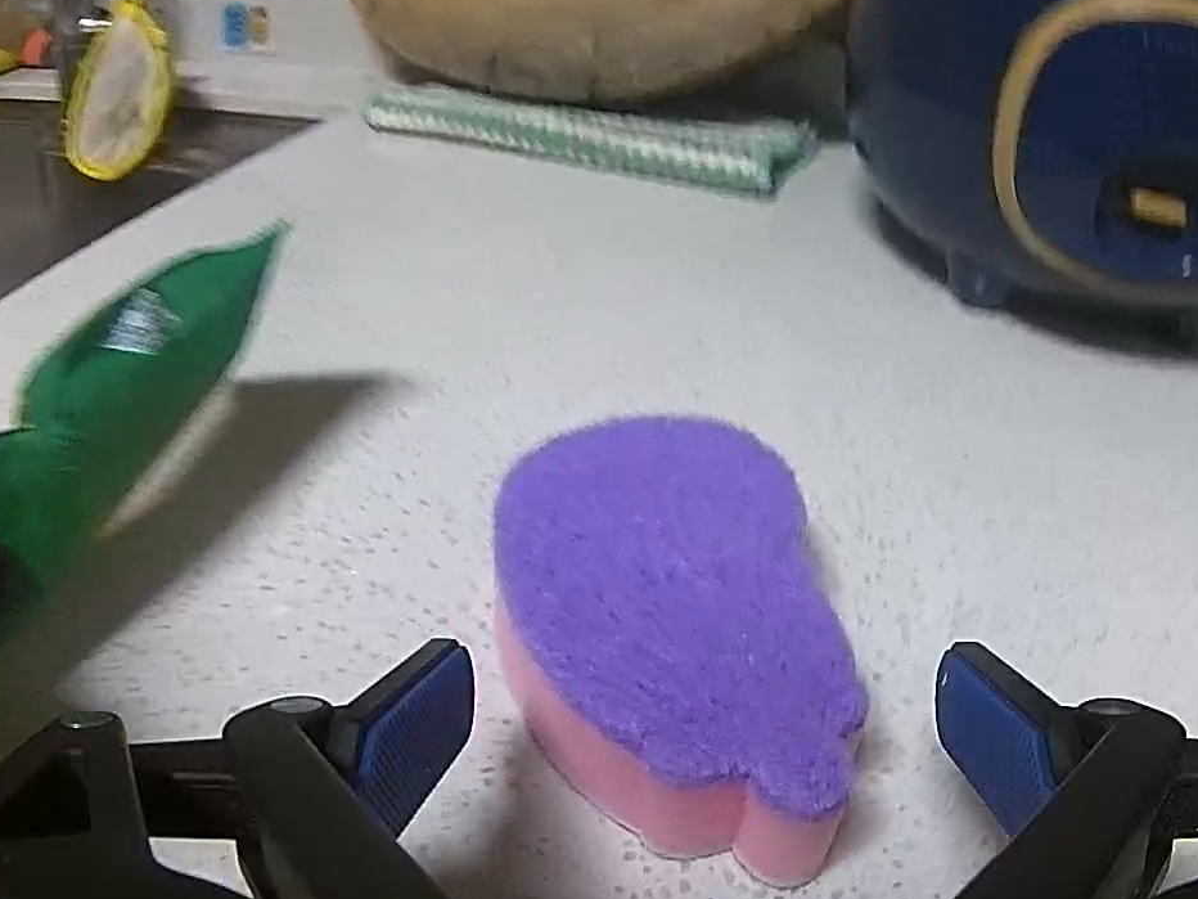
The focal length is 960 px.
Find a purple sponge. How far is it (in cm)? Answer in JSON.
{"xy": [676, 615], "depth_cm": 15.4}
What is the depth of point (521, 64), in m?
0.51
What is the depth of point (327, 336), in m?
0.31
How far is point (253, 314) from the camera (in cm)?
22.4
